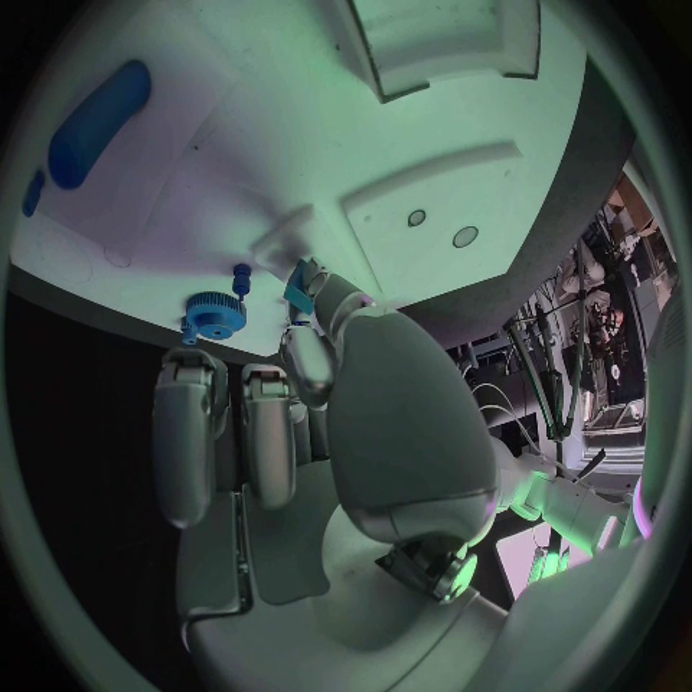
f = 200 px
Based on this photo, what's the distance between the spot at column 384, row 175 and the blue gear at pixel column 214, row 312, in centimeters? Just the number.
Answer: 16.2
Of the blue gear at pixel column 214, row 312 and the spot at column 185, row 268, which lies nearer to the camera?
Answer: spot at column 185, row 268
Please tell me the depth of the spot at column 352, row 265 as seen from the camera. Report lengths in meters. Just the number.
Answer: 0.149
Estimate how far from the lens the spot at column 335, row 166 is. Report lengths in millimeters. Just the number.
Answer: 82
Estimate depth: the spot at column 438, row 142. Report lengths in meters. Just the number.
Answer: 0.070
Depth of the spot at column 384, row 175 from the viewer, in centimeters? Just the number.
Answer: 8.8
